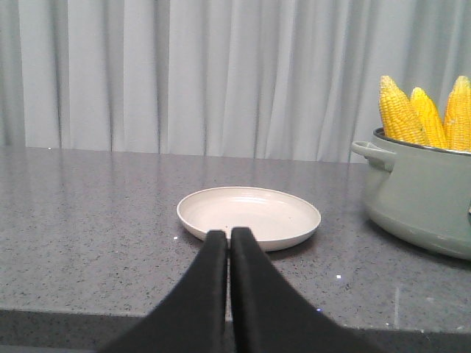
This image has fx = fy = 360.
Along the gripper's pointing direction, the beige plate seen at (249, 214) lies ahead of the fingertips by 37.3 cm.
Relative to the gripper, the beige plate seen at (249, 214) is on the right.
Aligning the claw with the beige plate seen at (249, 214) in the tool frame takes 3.9 cm to the right and 20.1 cm down.
